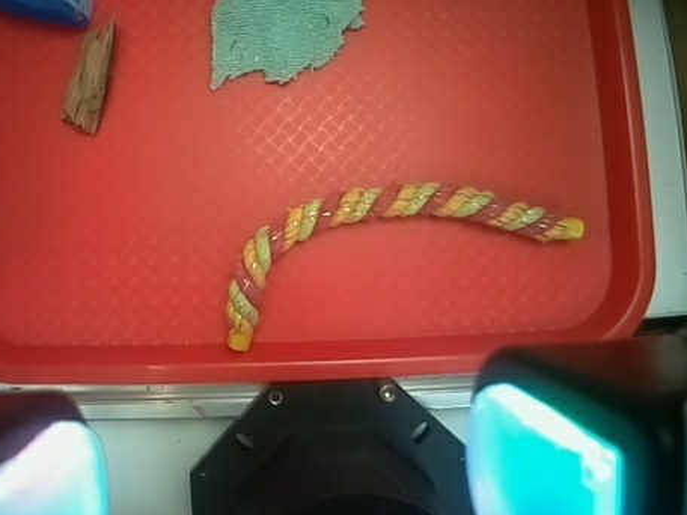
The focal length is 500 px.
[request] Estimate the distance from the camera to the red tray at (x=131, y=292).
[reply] The red tray at (x=131, y=292) sits about 26.3 cm away.
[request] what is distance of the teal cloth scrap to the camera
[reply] Estimated at 26.8 cm.
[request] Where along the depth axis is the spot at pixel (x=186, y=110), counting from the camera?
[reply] 26.8 cm.
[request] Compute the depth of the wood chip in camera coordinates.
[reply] It's roughly 25.2 cm from the lens.
